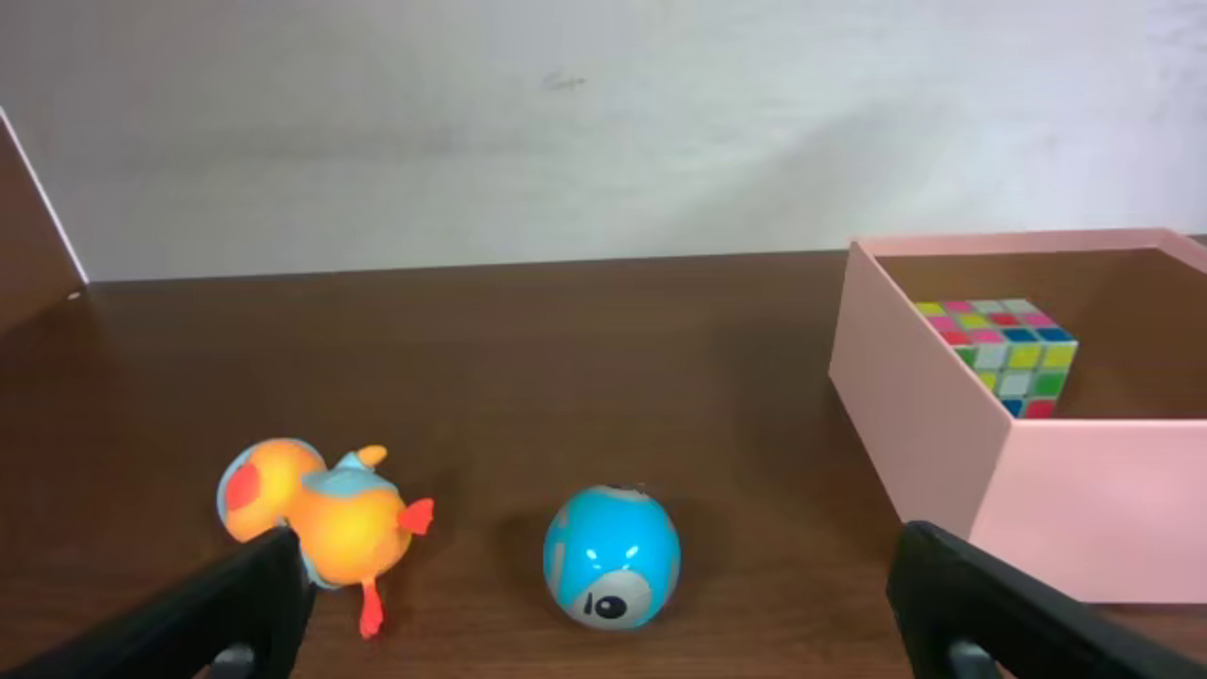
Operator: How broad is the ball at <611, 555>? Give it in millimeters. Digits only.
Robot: 57
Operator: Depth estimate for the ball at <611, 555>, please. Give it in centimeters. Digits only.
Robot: 24.1
